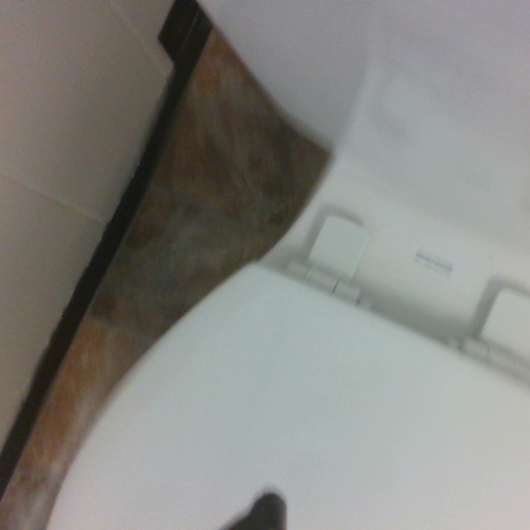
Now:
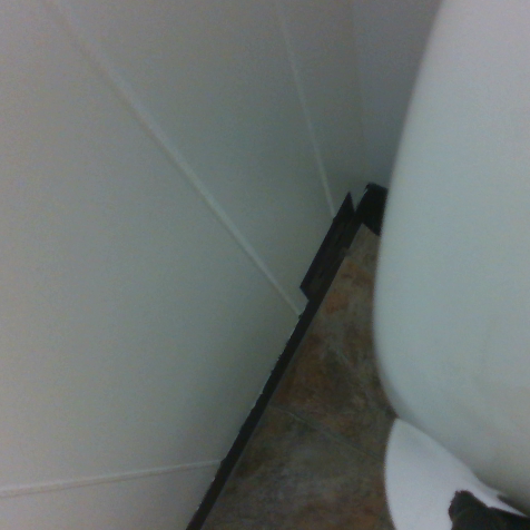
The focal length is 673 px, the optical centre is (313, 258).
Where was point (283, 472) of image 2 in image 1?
[172, 247]
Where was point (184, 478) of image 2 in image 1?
[62, 214]
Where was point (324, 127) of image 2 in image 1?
out of view
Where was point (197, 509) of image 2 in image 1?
[88, 265]
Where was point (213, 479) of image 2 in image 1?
[100, 238]
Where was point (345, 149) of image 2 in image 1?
out of view
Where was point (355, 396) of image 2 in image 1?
[235, 179]
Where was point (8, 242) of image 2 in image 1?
out of view
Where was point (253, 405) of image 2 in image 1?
[132, 174]
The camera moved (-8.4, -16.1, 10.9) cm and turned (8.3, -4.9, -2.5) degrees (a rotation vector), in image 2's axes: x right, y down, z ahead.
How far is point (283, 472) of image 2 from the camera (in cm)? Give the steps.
Match in image 1: (172, 247)
Lens distortion: small
With the camera's turn undone = (172, 247) rotated by (-8.3, 4.9, 2.5) degrees = (229, 340)
Parallax in y = 340 - 472 = -132 px
Pixels from centre = 340 - 258 = 82 px
Depth = (focal length * move down - pixels from centre * move ahead) / parallax = (673 * (-16.1) - 82 * 10.9) / (-132) = (-10835.3 - 893.8) / (-132) = -11729.1 / (-132) = 88.9 cm
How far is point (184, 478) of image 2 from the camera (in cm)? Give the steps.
Match in image 1: (62, 214)
Lens distortion: small
With the camera's turn undone = (62, 214) rotated by (-8.3, 4.9, 2.5) degrees = (126, 302)
Parallax in y = 302 - 478 = -176 px
Pixels from centre = 302 - 258 = 44 px
Depth = (focal length * move down - pixels from centre * move ahead) / parallax = (673 * (-16.1) - 44 * 10.9) / (-176) = (-10835.3 - 479.6) / (-176) = -11314.9 / (-176) = 64.3 cm
